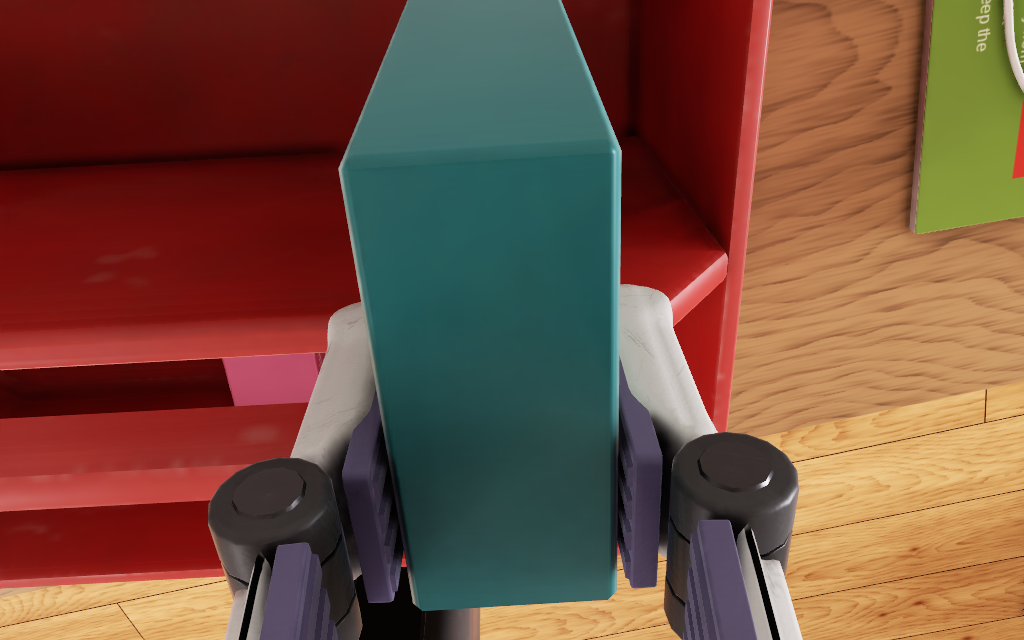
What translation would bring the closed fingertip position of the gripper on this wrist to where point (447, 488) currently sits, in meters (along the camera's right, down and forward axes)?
(-0.007, 0.009, -0.025)

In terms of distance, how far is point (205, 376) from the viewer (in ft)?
1.40

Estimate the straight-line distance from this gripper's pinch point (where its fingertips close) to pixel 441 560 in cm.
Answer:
2.9

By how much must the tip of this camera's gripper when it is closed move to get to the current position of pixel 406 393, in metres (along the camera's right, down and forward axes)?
(-0.011, -0.004, -0.033)

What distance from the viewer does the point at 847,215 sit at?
15.54 inches

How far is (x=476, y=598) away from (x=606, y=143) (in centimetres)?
6.9

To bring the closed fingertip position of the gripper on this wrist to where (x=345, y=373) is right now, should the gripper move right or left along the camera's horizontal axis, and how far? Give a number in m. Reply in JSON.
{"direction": "left", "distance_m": 0.023}

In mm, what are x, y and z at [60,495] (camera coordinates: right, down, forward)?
(-104, 40, 195)

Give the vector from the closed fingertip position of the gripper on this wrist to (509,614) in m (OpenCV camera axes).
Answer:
(-0.004, 0.609, 1.652)

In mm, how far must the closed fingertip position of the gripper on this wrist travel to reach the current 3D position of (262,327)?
132

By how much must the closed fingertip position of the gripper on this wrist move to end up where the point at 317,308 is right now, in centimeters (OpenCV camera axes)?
(-5.6, -1.7, 11.5)

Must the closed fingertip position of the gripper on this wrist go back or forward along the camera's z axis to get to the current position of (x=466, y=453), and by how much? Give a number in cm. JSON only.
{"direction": "back", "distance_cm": 2.8}

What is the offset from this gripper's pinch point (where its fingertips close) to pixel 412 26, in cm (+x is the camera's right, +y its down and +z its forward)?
(-1.5, -6.2, 0.4)

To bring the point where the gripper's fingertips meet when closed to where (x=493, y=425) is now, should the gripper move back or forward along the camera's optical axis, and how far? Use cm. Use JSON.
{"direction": "back", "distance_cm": 3.1}

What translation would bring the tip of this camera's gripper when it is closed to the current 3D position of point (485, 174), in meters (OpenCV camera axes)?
(-0.001, -0.028, -0.048)

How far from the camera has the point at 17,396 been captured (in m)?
0.42

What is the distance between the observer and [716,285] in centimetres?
27.2

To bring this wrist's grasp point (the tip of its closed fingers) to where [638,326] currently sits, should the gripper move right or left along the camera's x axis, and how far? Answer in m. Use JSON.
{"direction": "right", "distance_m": 0.021}

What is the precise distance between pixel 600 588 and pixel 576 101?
0.07 meters
